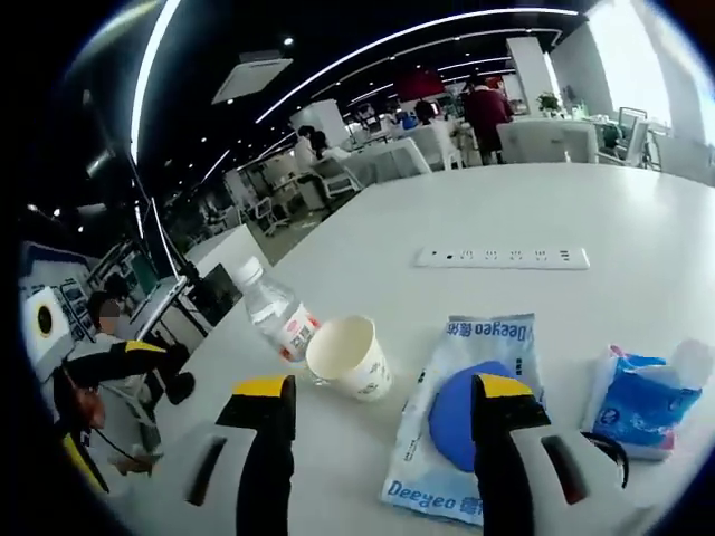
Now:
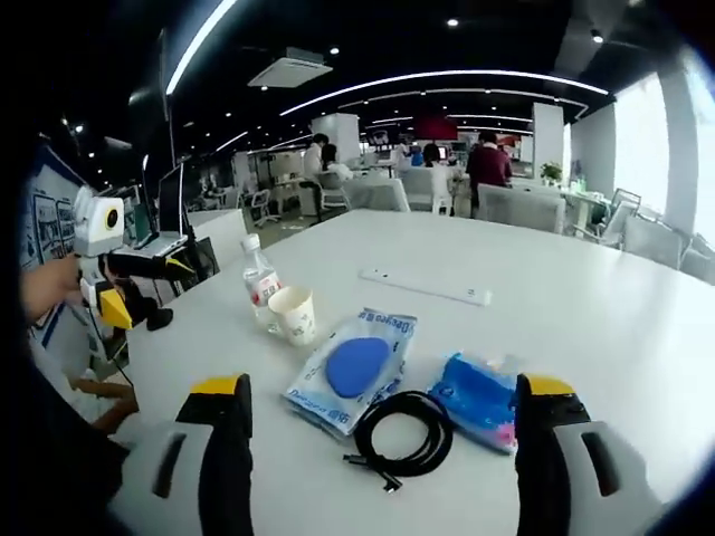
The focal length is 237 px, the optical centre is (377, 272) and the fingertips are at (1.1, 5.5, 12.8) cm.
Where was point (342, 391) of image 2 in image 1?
[467, 463]
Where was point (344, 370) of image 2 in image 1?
[459, 428]
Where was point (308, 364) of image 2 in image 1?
[402, 436]
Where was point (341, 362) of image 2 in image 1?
[450, 417]
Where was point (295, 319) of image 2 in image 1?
[361, 377]
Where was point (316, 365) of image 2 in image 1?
[415, 434]
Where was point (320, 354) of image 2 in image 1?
[414, 414]
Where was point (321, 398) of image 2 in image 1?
[440, 482]
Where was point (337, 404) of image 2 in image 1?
[468, 486]
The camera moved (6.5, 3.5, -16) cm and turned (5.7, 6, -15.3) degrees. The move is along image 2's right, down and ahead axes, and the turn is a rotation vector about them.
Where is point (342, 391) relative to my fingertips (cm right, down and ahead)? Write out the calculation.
Same point in image 1: (467, 463)
Lens distortion: too large to triangulate
Depth ~ 29.2 cm
Right of the camera ~ -4.8 cm
Down from the camera ~ 16.3 cm
From the fingertips = (right, down, depth) - fingertips = (-4.8, 16.3, 29.2) - (1.1, 5.5, 12.8) = (-5.9, 10.8, 16.4) cm
Between the fingers? no
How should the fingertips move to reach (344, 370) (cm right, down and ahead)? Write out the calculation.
Same point in image 1: (459, 428)
Lens distortion: too large to triangulate
Depth ~ 32.5 cm
Right of the camera ~ -4.8 cm
Down from the camera ~ 14.4 cm
From the fingertips = (right, down, depth) - fingertips = (-4.8, 14.4, 32.5) - (1.1, 5.5, 12.8) = (-5.9, 8.9, 19.7) cm
Between the fingers? no
